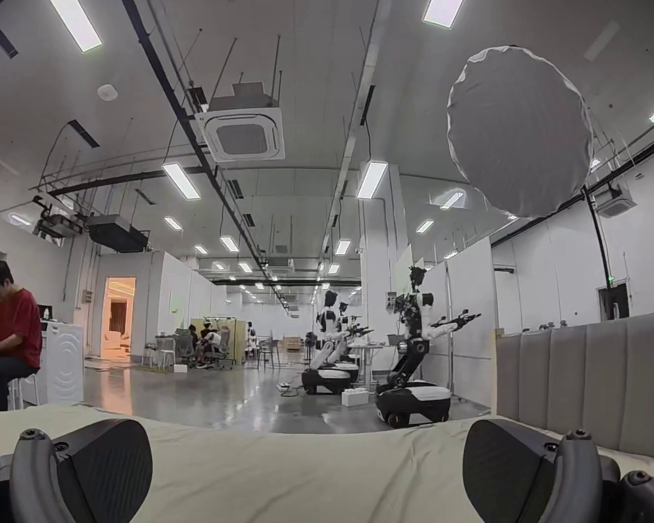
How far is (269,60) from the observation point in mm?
4081

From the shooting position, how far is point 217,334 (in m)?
6.591

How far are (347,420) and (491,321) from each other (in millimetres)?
1793

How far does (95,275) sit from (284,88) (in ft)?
23.388

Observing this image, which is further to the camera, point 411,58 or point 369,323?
point 369,323

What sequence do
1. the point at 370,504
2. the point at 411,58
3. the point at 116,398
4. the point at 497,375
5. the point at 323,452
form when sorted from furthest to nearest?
the point at 411,58
the point at 116,398
the point at 497,375
the point at 323,452
the point at 370,504

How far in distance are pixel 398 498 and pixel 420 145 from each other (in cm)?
711.0

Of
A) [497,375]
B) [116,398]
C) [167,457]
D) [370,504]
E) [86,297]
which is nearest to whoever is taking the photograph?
[370,504]

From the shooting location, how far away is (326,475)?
56.2 cm

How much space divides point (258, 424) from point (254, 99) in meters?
3.701

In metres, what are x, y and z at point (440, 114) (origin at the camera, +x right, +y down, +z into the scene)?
(2.431, -3.172, 5.186)

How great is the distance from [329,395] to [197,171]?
4.353 m

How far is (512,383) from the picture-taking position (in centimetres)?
89.1

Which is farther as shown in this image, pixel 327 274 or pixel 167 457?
pixel 327 274

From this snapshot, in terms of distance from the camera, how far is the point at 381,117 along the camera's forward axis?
5.519m

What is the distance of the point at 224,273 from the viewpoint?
27.679 feet

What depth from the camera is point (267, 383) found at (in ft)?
15.589

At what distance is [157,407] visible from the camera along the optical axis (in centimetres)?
254.4

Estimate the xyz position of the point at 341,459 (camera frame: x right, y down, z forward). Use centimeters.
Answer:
(5.3, 56.4, 66.6)

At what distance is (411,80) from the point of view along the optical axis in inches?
173.84

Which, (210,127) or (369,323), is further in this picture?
(369,323)

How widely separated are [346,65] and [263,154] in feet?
7.940

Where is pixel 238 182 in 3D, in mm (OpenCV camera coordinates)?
(-2520, -2341, 7659)
